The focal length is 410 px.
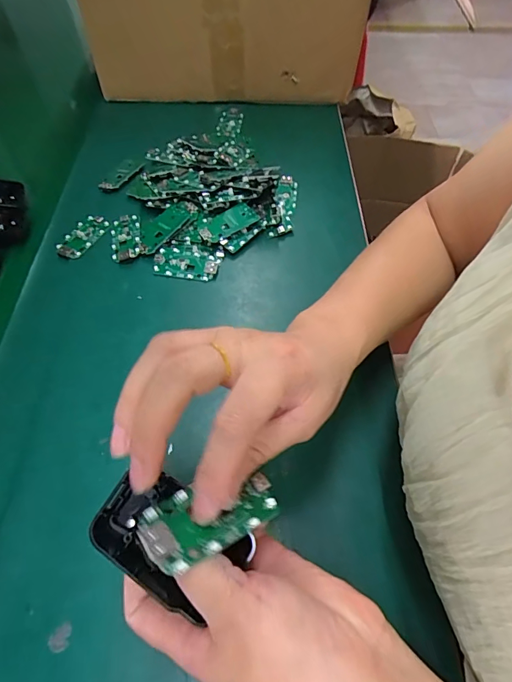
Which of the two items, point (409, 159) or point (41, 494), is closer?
point (41, 494)

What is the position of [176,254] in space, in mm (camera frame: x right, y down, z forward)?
(-81, -89, 419)

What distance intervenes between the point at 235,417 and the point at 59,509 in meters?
0.202

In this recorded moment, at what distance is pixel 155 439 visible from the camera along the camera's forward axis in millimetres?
165

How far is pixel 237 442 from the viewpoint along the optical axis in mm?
165

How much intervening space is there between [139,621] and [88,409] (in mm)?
179

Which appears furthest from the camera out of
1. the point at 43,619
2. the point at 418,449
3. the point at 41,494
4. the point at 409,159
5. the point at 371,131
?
the point at 371,131

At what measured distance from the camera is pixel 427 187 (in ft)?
3.179

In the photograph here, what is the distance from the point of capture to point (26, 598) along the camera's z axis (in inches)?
10.32

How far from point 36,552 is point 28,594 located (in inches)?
0.95

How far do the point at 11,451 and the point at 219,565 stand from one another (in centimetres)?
22.1

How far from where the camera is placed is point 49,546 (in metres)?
0.279

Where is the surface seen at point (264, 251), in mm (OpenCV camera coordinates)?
(9, -95, 434)

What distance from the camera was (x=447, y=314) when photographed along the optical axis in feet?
0.743

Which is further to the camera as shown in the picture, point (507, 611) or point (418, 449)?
point (418, 449)

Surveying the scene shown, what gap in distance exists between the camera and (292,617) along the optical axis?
0.508 feet

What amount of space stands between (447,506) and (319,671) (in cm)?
8.4

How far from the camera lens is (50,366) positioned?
0.350 metres

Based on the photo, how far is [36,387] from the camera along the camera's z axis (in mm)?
339

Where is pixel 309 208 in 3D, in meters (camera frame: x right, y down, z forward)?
(0.062, -0.154, 0.472)

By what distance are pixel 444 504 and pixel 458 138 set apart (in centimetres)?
237.0

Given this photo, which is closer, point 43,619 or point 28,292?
point 43,619

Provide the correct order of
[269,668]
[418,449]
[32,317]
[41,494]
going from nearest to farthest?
1. [269,668]
2. [418,449]
3. [41,494]
4. [32,317]
